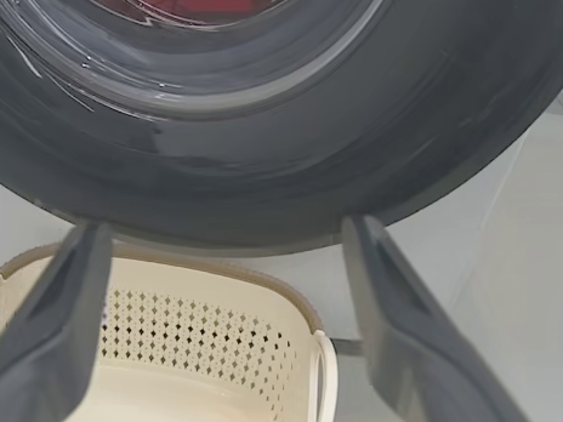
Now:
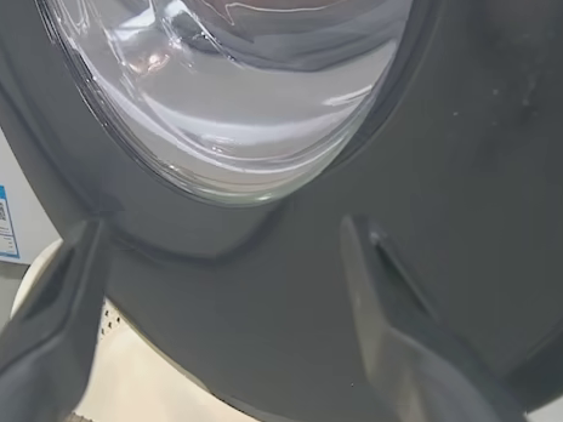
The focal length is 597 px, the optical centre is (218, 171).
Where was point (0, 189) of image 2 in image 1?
out of view
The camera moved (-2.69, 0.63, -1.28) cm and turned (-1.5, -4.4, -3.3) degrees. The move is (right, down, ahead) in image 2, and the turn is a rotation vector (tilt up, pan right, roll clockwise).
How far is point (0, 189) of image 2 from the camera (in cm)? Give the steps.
Match in image 1: out of view, so can't triangulate
Depth: about 58.8 cm
